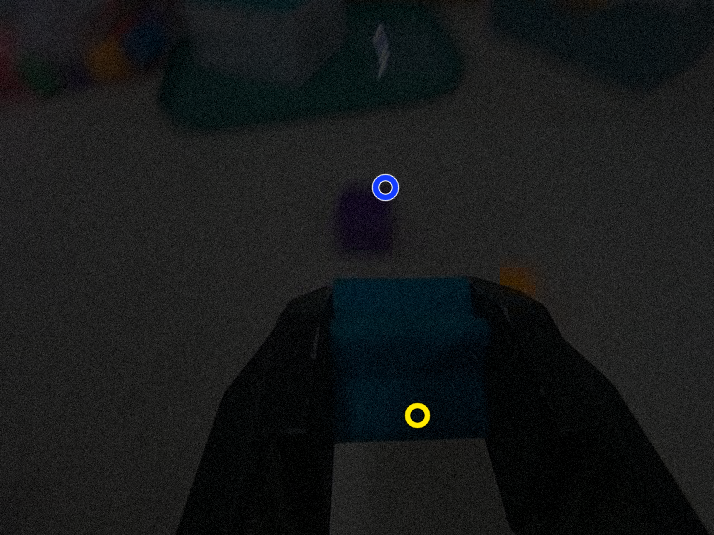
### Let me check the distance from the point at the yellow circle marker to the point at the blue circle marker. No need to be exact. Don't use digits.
Twenty-four centimetres.

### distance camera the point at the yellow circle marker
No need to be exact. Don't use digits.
Eight centimetres.

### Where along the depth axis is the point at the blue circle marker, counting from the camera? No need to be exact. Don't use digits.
Thirty-one centimetres.

